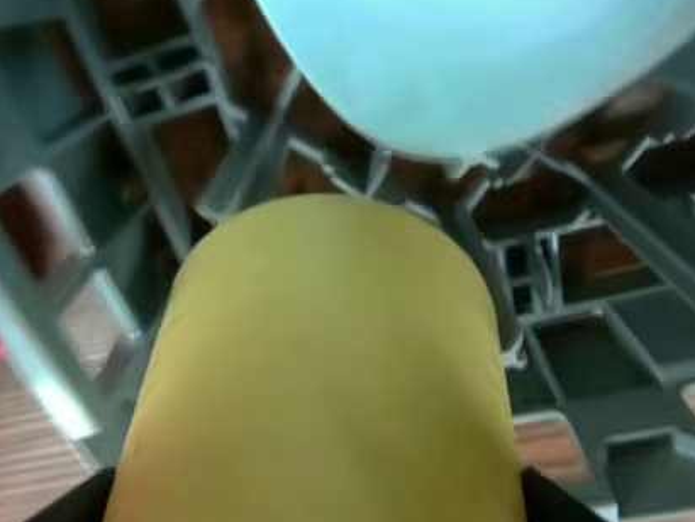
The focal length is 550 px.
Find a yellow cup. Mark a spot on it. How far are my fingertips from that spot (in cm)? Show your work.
Where the fingertips would meet: pixel (317, 493), depth ≈ 9.5 cm
Yellow cup: pixel (324, 378), depth ≈ 7.7 cm
Forward = object depth − fingertip depth = 7.7 − 9.5 = -1.8 cm
Right of the fingertips ≈ 0.1 cm
Down from the fingertips ≈ -2.3 cm
Total distance = √(forward² + right² + down²) = √((-1.8)² + 0.1² + (-2.3)²) = 2.9 cm
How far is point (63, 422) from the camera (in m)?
0.140
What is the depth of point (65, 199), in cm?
14.9
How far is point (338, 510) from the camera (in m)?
0.067
